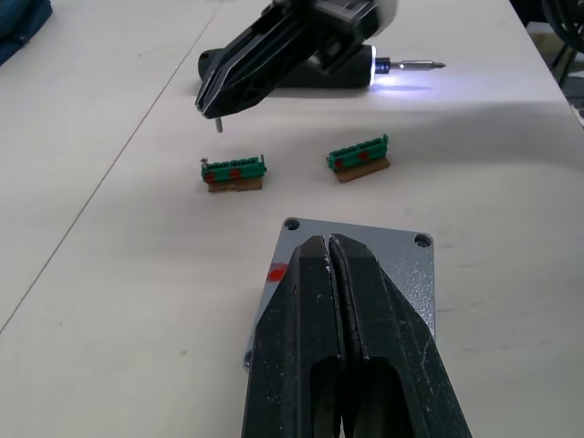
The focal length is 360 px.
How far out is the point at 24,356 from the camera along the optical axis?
20.7 cm

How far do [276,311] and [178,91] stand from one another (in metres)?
0.37

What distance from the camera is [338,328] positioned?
62mm

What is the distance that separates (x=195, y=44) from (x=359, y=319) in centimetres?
47.5

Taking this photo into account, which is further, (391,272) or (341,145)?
(341,145)

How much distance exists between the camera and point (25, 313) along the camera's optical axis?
22.6 cm

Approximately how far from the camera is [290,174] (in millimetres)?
286

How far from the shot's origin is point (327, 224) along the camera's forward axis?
0.17 meters

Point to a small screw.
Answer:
(217, 126)

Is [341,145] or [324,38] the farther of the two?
[341,145]

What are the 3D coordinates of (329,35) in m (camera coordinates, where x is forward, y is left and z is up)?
(0.198, -0.021, 0.102)

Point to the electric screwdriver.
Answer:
(352, 75)

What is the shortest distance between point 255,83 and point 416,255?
129 millimetres

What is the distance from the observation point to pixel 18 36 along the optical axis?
466 millimetres

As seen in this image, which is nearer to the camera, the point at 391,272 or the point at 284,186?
the point at 391,272

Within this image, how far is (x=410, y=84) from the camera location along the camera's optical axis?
0.36 metres

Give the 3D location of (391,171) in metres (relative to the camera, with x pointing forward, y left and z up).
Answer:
(0.282, -0.078, 0.037)

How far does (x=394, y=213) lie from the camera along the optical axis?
254 millimetres

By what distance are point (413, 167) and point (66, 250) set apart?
268mm
